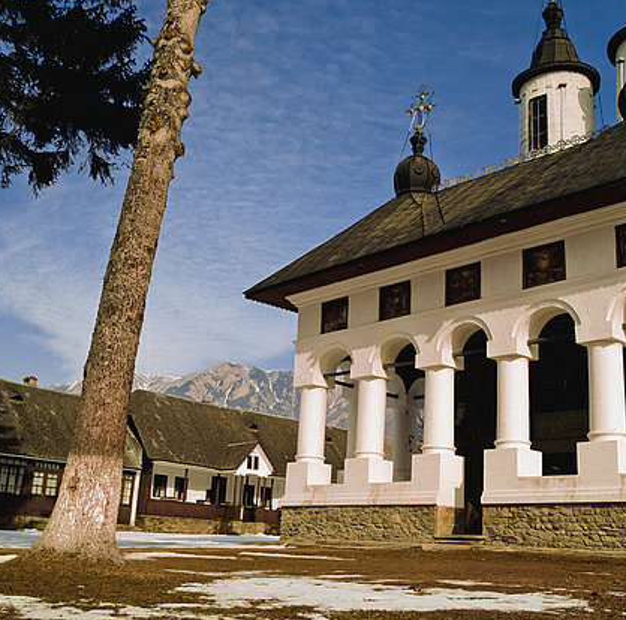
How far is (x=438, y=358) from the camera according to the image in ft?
60.2

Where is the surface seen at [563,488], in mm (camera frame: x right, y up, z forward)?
(4914, -3504, 15115)

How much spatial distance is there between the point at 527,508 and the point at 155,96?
11.0 meters

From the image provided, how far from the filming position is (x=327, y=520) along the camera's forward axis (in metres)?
19.7

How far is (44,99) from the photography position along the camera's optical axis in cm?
1514

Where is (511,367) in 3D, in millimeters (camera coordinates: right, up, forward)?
(4382, -1272, 17043)

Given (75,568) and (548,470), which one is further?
(548,470)

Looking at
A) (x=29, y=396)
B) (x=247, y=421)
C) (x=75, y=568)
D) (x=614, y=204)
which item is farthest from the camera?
(x=247, y=421)

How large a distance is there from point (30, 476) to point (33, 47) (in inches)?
911

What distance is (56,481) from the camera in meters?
34.8

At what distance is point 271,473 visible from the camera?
41282 mm

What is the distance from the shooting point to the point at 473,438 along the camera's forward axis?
73.1 feet

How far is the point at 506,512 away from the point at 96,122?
11.5 metres

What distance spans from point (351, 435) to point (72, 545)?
1660 centimetres

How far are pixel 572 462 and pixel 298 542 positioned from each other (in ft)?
24.3

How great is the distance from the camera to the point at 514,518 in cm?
1569

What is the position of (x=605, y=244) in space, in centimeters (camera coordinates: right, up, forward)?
(597, 133, 1563)

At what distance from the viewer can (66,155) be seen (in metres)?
16.4

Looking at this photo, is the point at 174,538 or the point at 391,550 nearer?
the point at 391,550

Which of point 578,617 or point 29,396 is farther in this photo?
point 29,396

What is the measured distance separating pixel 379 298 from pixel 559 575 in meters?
11.6

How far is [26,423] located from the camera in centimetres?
3487

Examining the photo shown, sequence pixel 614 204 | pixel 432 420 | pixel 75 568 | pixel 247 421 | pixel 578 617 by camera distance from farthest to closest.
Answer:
pixel 247 421, pixel 432 420, pixel 614 204, pixel 75 568, pixel 578 617
